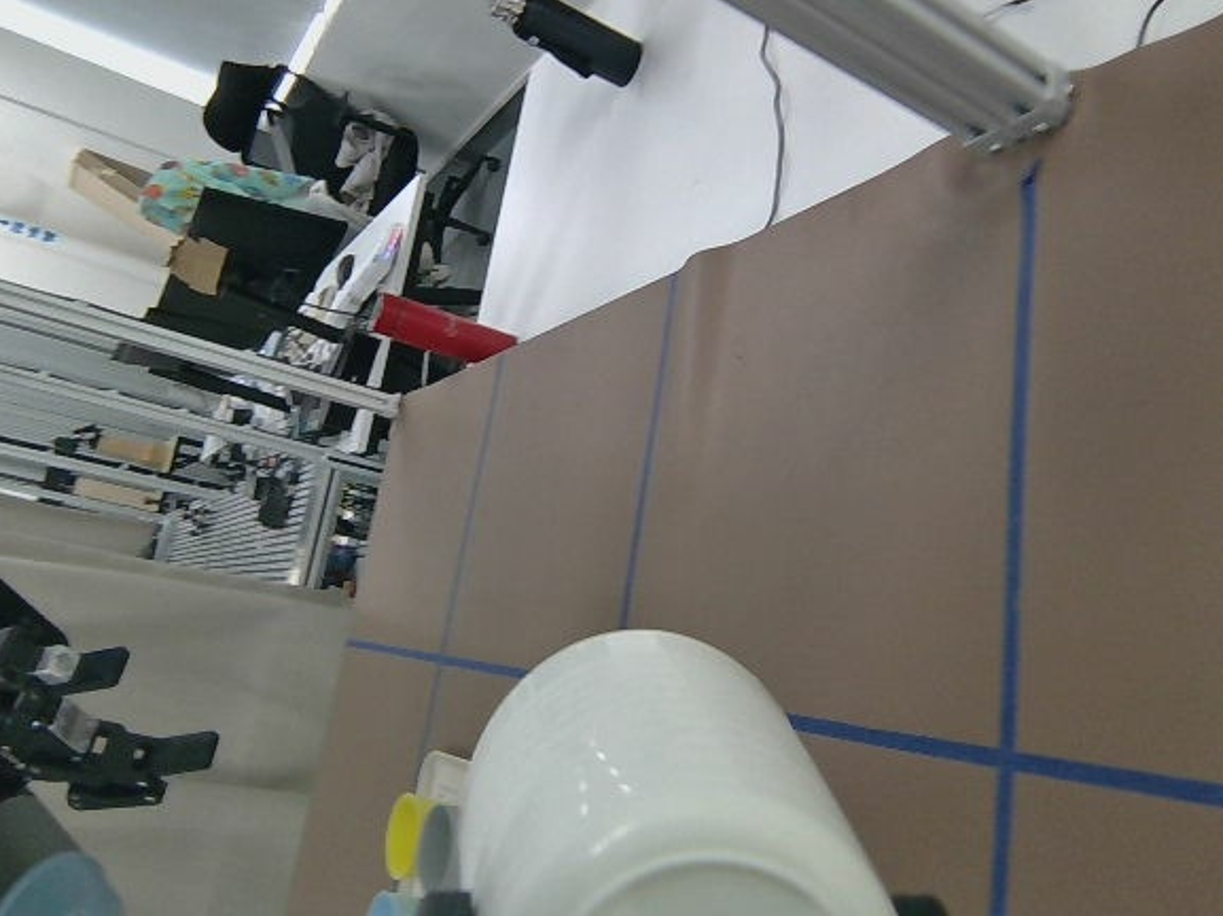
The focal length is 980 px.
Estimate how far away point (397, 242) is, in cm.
235.4
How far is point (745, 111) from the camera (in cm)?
113.7
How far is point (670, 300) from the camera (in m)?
0.956
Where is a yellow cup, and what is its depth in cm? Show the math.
Location: (408, 819)
Endpoints: (392, 876), (415, 797)
Size in the image = sqrt((415 - 392)**2 + (876 - 797)**2) = 82 px
Physical size ~ 7.6 cm
Distance from the camera = focal length * physical size / size in the image = 980 * 7.6 / 82 = 90.8 cm
